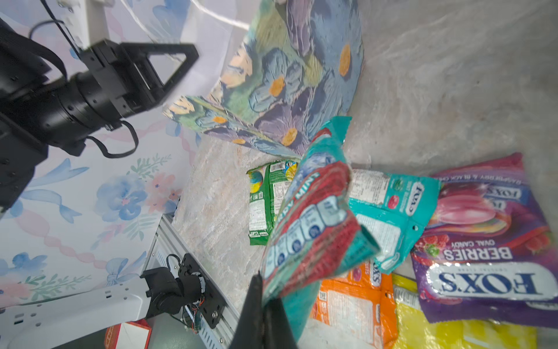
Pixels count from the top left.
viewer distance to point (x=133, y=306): 0.374 m
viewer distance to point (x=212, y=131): 0.288 m
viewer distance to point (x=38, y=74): 0.208 m
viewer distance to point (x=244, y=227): 0.474 m
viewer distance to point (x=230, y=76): 0.170 m
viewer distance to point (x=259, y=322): 0.063 m
